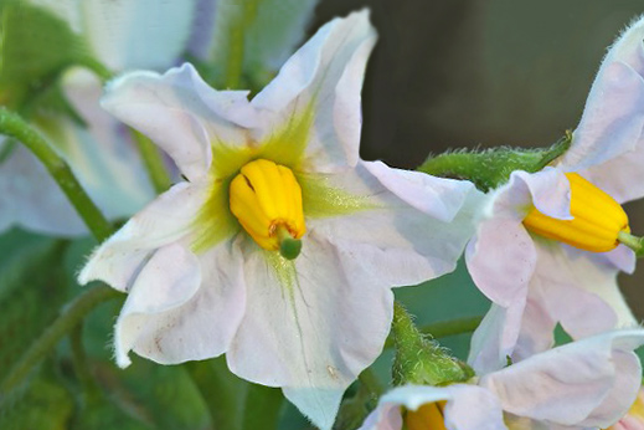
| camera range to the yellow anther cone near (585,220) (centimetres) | 14 |
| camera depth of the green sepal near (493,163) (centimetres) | 14 |
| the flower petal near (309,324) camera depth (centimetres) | 13 |
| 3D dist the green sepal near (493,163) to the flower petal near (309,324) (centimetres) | 2 |
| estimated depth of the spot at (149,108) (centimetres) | 12 |
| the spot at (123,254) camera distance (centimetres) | 13 |
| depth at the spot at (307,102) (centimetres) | 13 |
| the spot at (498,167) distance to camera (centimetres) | 14 |
